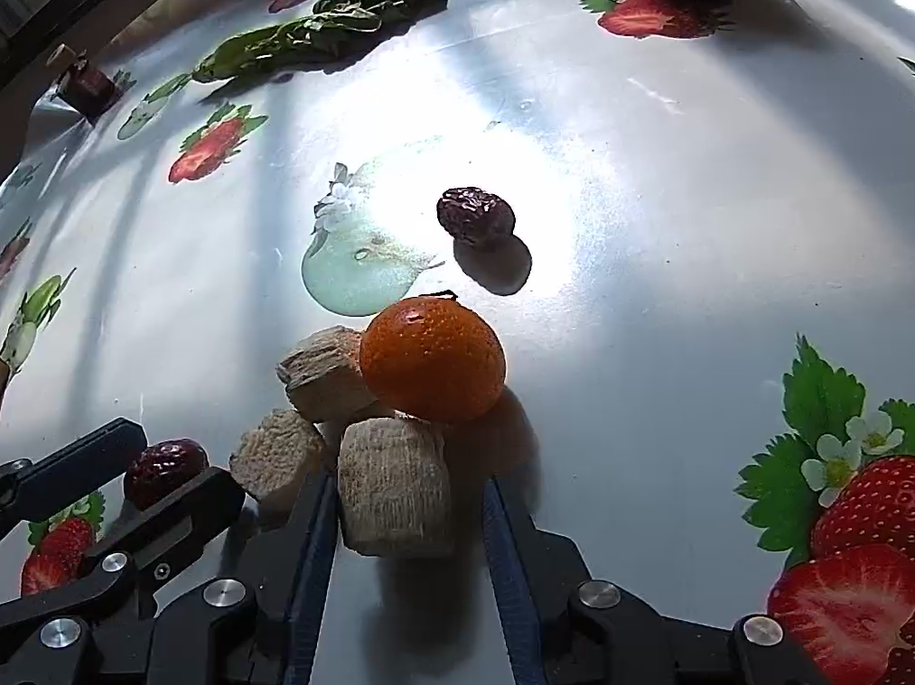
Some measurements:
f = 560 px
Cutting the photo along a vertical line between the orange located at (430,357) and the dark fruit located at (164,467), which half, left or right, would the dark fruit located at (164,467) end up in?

left

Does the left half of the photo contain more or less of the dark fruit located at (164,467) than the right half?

more

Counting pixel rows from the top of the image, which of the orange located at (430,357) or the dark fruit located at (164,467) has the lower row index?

the orange

